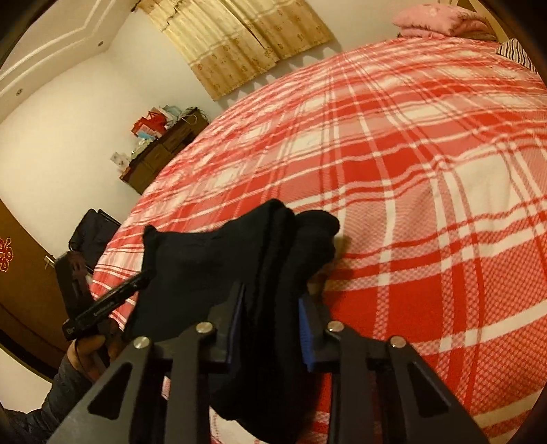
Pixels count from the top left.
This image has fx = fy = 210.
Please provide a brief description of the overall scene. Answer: A piece of dark, crumpled fabric is on a bed with a red and white plaid cover, close to the black fingers of a gripper. A hand is visible at the left, and a wooden piece of furniture and a patterned curtain are in the background.
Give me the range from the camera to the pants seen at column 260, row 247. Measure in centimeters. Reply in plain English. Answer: Around 13.3 cm.
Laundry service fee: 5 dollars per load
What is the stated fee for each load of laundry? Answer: 5 dollars
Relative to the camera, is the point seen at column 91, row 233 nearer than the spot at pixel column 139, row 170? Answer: Yes
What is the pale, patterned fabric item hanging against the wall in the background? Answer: A curtain
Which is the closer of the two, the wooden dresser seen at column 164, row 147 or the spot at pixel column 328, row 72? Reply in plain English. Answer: The closer one is the spot at pixel column 328, row 72.
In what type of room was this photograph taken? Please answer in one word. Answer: Bedroom
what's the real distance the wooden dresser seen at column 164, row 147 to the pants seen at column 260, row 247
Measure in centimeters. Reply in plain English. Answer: Looks like 222.4 cm.
